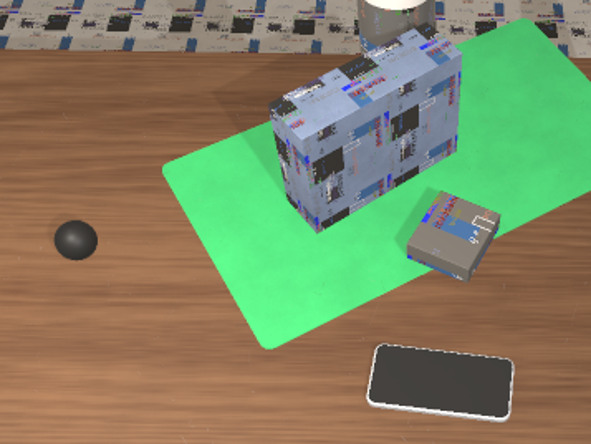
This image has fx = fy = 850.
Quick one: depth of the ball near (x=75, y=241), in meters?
0.938
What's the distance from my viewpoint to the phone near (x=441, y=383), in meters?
0.818
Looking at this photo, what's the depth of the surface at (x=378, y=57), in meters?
0.889
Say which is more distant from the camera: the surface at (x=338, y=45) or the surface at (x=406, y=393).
surface at (x=338, y=45)
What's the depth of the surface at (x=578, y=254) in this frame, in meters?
0.898
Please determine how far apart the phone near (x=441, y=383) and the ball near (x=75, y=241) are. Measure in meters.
0.408
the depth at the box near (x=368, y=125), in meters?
0.874
